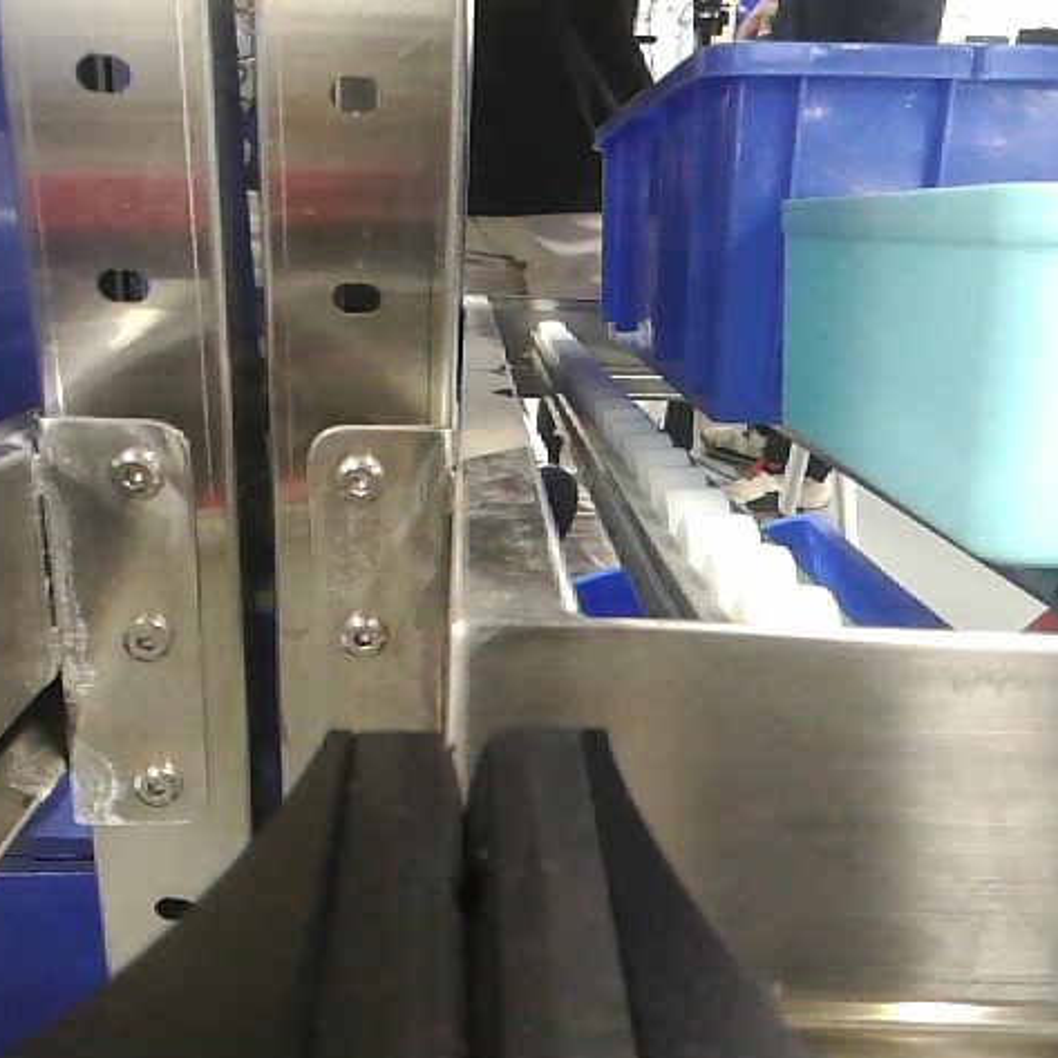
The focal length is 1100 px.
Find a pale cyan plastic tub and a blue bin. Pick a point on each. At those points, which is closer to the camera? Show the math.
Pale cyan plastic tub: at (985, 336), depth ≈ 30.3 cm
Blue bin: at (750, 128), depth ≈ 49.1 cm
Depths: 30.3 < 49.1
Closer to the camera: pale cyan plastic tub
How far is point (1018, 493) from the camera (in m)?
0.30
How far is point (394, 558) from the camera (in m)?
0.32
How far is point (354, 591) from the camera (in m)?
0.32
